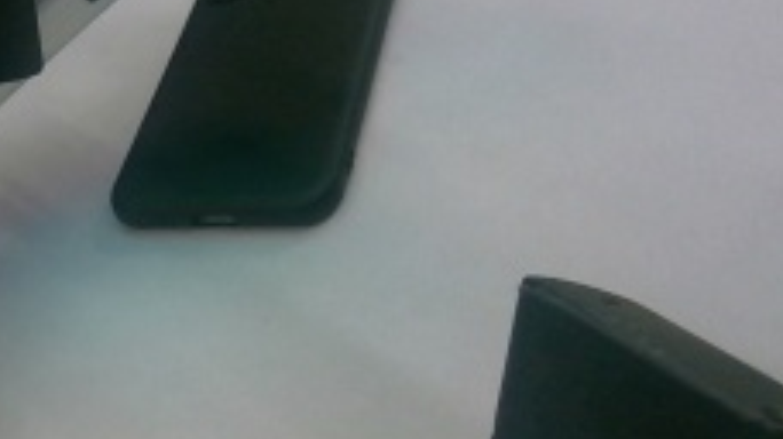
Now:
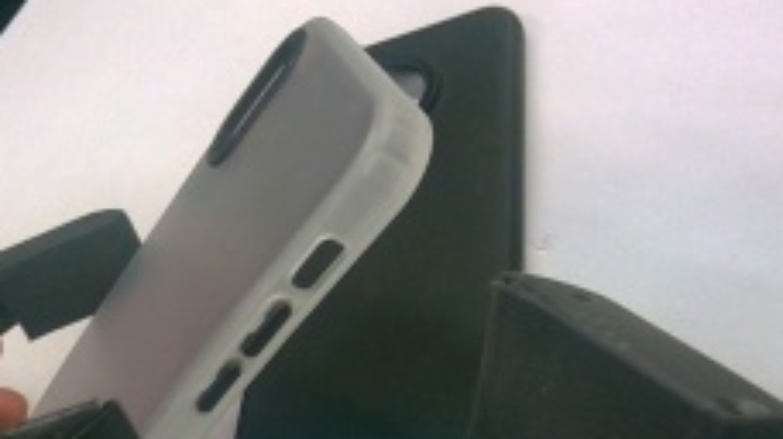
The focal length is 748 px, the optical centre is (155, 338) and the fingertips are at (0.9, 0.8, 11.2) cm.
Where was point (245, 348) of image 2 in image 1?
out of view
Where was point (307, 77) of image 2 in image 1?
out of view
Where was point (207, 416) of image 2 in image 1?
[93, 4]
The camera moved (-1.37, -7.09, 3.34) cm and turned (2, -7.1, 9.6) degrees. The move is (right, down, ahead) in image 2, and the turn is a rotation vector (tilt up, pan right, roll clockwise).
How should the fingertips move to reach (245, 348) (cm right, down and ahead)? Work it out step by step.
Match in image 1: out of view, so can't triangulate
Depth: about 11.2 cm
Right of the camera = (x - centre x) * depth / focal length = (245 - 155) * 11.2 / 748 = 1.3 cm
Down from the camera = (y - centre y) * depth / focal length = (348 - 338) * 11.2 / 748 = 0.1 cm
From the fingertips = (right, down, depth) - fingertips = (1.3, 0.1, 11.2) - (0.9, 0.8, 11.2) = (0.4, -0.7, 0.0) cm
Would closing now pinch that exact spot? yes
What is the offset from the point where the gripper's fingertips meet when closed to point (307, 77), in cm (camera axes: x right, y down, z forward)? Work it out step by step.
Match in image 1: out of view, so can't triangulate
Depth: about 13.1 cm
Right of the camera = (x - centre x) * depth / focal length = (307 - 155) * 13.1 / 748 = 2.7 cm
Down from the camera = (y - centre y) * depth / focal length = (77 - 338) * 13.1 / 748 = -4.6 cm
From the fingertips = (right, down, depth) - fingertips = (2.7, -4.6, 13.1) - (0.9, 0.8, 11.2) = (1.8, -5.4, 1.9) cm
Would closing now pinch that exact spot? no
